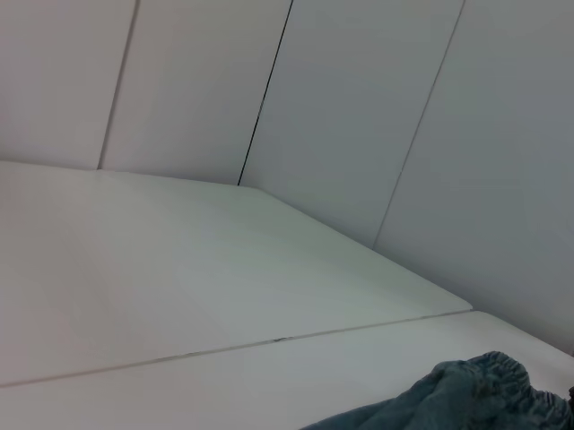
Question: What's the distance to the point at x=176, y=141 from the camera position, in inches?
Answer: ~43.3 in

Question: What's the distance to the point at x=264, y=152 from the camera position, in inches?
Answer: ~49.5 in

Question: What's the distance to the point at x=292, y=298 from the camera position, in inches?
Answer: ~26.6 in

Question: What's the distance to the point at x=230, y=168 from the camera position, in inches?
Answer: ~49.0 in

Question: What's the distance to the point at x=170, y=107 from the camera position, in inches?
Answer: ~41.8 in

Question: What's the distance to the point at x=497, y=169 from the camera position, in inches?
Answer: ~36.3 in

